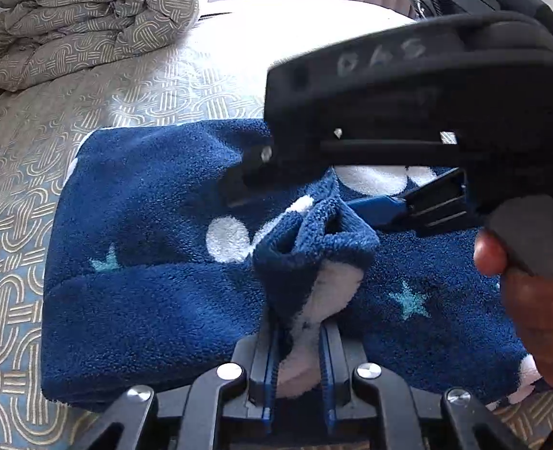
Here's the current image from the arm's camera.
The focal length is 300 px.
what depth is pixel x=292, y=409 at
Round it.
~5 in
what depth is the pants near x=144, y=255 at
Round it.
~5 in
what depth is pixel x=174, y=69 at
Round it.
~18 in
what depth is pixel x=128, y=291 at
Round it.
~5 in
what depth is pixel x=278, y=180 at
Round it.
~4 in
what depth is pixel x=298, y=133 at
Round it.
~3 in
